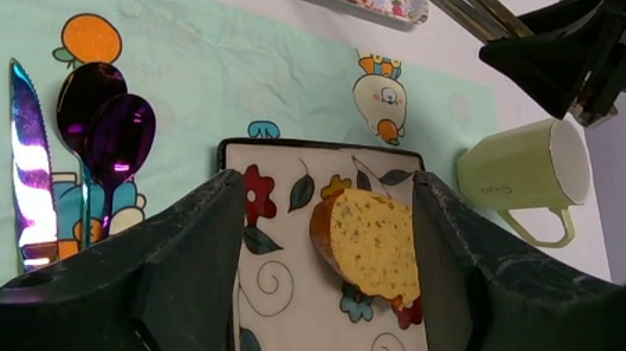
sideways move needed to align with the pale green mug? Give it in centimetres.

17.0 centimetres to the right.

With 4 centimetres more along my pointing direction, would I still be short of the knife?

Yes.

how far is the knife off the gripper centerline, left or right? Give it in centimetres.

16.7 centimetres to the left.

